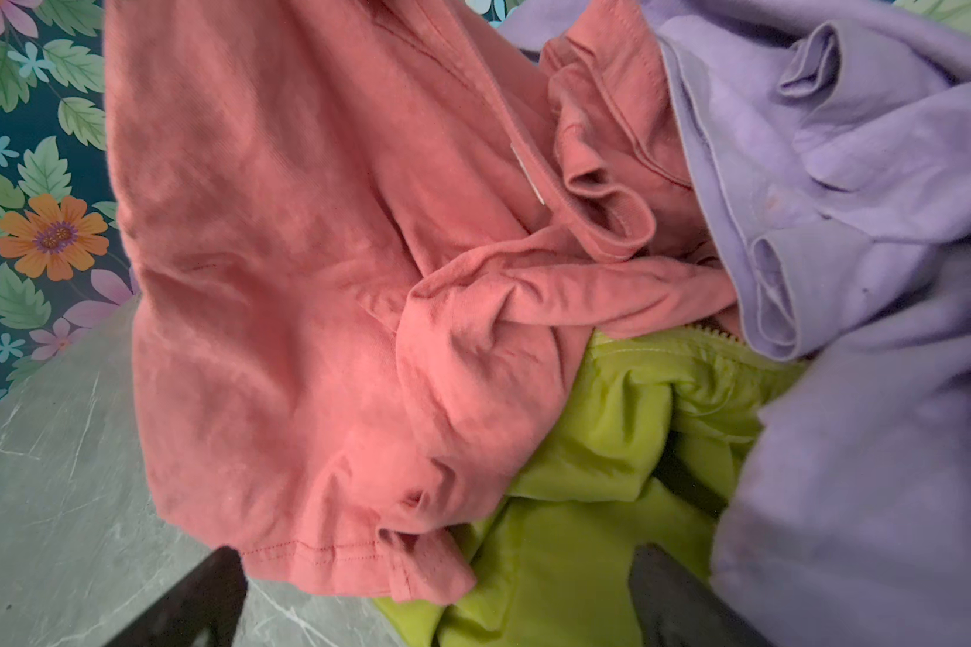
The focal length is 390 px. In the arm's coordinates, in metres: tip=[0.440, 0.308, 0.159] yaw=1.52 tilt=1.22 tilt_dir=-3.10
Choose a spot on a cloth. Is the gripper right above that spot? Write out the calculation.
Cloth: pixel (302, 305)
Going straight down, the gripper lands at: (490, 632)
Offset right in the image ≈ -0.061 m
Offset up in the image ≈ 0.106 m
Image right, in the arm's axes = (cos(yaw), sin(yaw)) = (cos(1.52), sin(1.52)) = (0.051, 0.999)
Image up, in the arm's axes = (-sin(yaw), cos(yaw)) = (-0.999, 0.051)
Move = offset right × image right + offset up × image up = -0.061 × (0.051, 0.999) + 0.106 × (-0.999, 0.051) = (-0.109, -0.056) m
Goal = tip + move = (0.440, 0.308) + (-0.109, -0.056) = (0.331, 0.252) m
Distance to move = √((-0.109)² + (-0.056)²) = 0.123 m
Lined up (within 0.02 m)? 0.123 ≥ 0.02, so no
